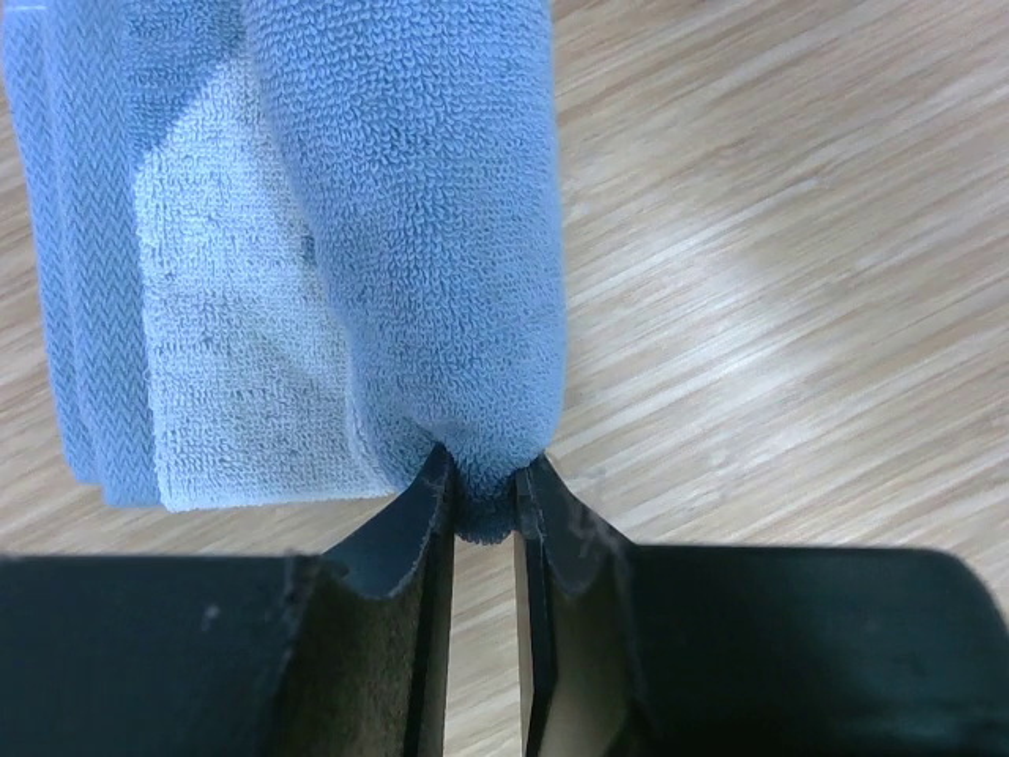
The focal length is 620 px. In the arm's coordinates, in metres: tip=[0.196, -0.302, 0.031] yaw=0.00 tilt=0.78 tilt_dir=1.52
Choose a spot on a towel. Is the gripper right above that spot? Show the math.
Towel: pixel (264, 346)
Going straight down, the gripper lands at: (492, 457)
Offset right in the picture ≈ -0.055 m
Offset up in the picture ≈ 0.026 m
Picture right, in the arm's axes = (cos(yaw), sin(yaw)) = (cos(0.00), sin(0.00)) = (1.000, 0.000)
Picture up, in the arm's axes = (-sin(yaw), cos(yaw)) = (0.000, 1.000)
Move = offset right · picture right + offset up · picture up = -0.055 · (1.000, 0.000) + 0.026 · (0.000, 1.000) = (-0.055, 0.026) m
New position = tip + move = (0.196, -0.302) + (-0.055, 0.026) = (0.141, -0.276) m
Length of the move = √((-0.055)² + 0.026²) = 0.061 m
Lined up (within 0.02 m)? 0.061 ≥ 0.02, so no
